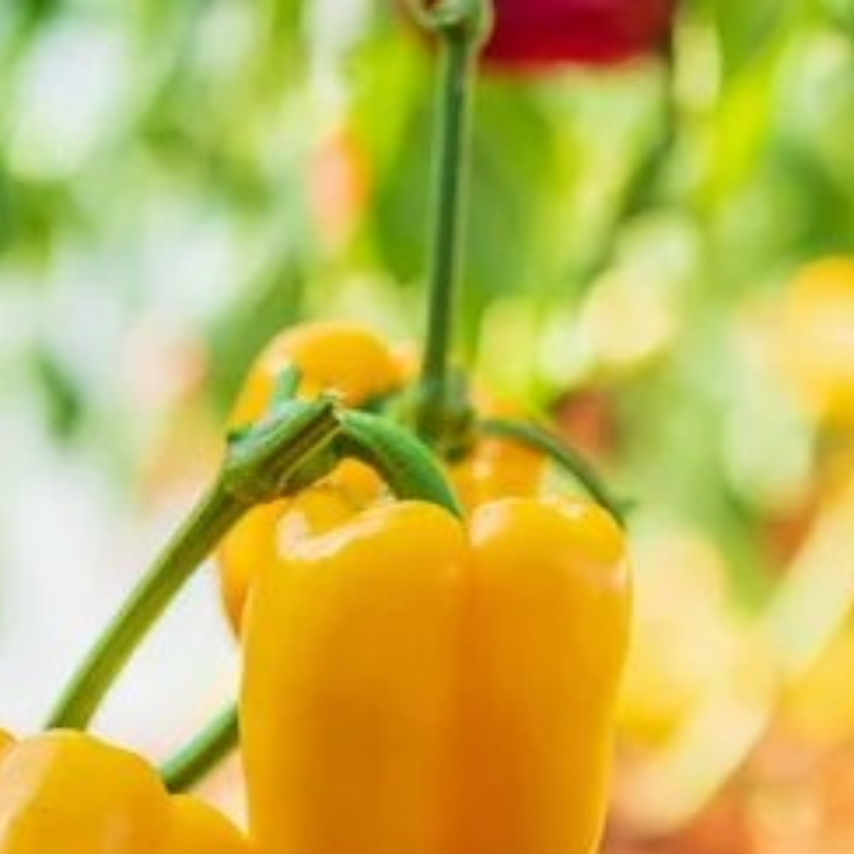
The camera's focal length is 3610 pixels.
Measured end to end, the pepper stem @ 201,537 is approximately 3 in.
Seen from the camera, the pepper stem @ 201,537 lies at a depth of 25 in.
